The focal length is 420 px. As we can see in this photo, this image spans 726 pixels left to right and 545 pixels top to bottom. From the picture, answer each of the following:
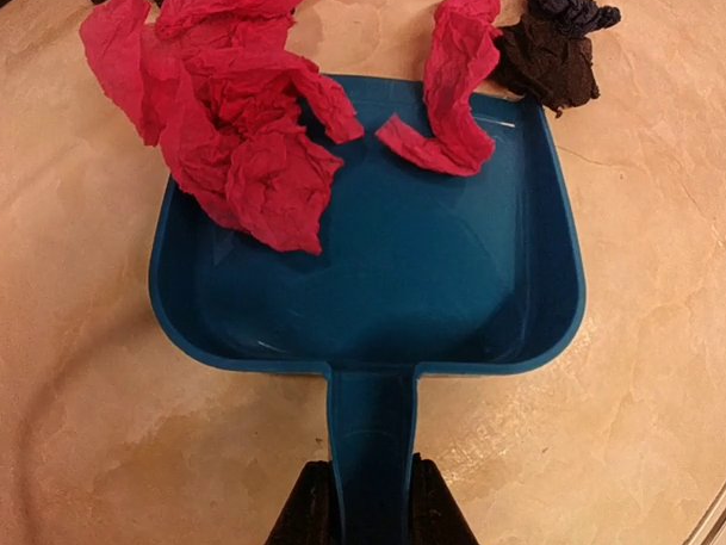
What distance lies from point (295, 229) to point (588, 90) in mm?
130

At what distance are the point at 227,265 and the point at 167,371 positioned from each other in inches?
1.56

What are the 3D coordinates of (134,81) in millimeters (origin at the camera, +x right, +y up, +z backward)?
(-58, 48, -88)

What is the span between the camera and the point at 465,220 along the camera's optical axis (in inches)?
5.26

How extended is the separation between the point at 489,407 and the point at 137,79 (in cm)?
14.1

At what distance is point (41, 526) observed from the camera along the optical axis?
0.104 metres

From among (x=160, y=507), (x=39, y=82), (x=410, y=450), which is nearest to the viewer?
(x=410, y=450)

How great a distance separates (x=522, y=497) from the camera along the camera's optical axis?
0.405 feet

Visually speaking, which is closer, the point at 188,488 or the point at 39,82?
the point at 188,488

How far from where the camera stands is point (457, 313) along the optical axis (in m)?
0.126

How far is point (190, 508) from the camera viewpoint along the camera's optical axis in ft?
0.373

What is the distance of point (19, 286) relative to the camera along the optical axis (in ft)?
0.397

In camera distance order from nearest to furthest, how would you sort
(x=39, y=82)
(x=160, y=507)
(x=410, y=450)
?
(x=410, y=450)
(x=160, y=507)
(x=39, y=82)

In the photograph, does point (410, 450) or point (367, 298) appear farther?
point (367, 298)

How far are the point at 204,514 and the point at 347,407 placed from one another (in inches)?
2.85

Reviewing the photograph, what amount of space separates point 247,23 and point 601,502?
0.211m

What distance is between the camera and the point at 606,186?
0.150 meters

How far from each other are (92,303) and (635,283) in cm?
20.1

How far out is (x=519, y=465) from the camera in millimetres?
126

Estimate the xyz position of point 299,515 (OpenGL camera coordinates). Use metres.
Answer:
(-0.011, -0.044, -0.067)

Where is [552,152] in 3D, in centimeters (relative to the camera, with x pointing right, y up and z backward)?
(6.3, 4.0, -12.7)

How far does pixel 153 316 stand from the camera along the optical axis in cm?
12.5
